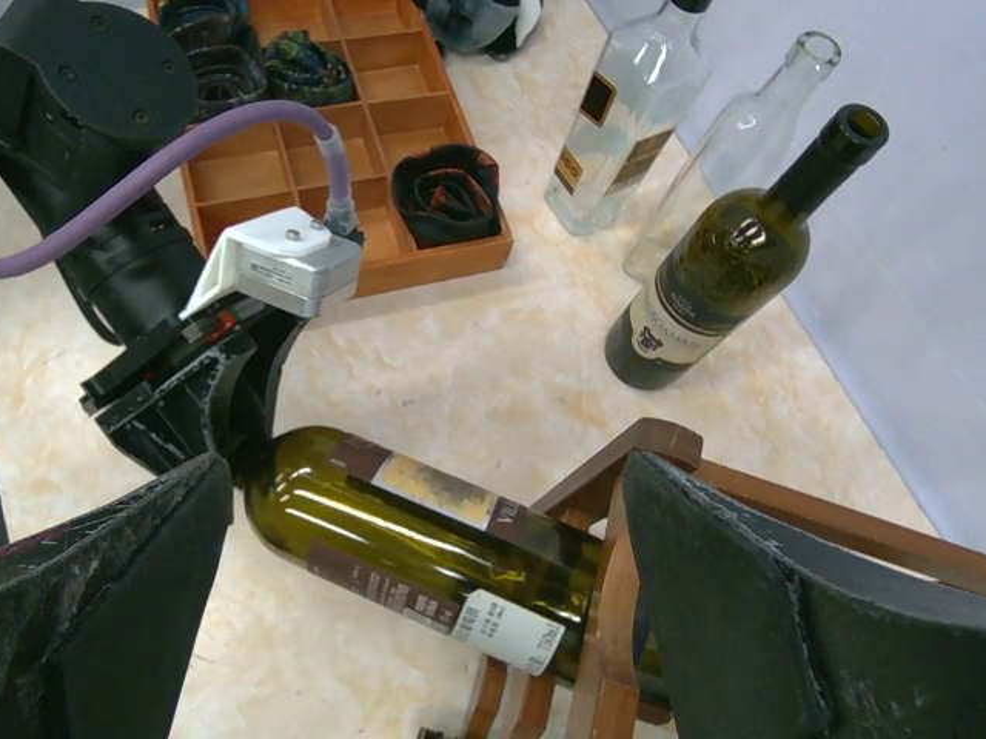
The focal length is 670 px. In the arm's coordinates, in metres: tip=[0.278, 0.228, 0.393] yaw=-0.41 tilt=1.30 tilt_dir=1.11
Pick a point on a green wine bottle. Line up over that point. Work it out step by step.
Green wine bottle: at (429, 545)
Going straight down, the gripper lands at: (369, 578)
Gap right in the picture ≈ 0.026 m
Gap up in the picture ≈ 0.013 m
Picture right, in the arm's axes = (cos(yaw), sin(yaw)) = (cos(-0.41), sin(-0.41)) = (0.917, -0.399)
Picture up, in the arm's axes = (-sin(yaw), cos(yaw)) = (0.399, 0.917)
Move = gap right × picture right + gap up × picture up = 0.026 × (0.917, -0.399) + 0.013 × (0.399, 0.917) = (0.029, 0.002) m
New position = tip + move = (0.278, 0.228) + (0.029, 0.002) = (0.307, 0.230) m
Distance to move = √(0.029² + 0.002²) = 0.029 m
Lined up already (within 0.02 m)? 0.029 ≥ 0.02, so no
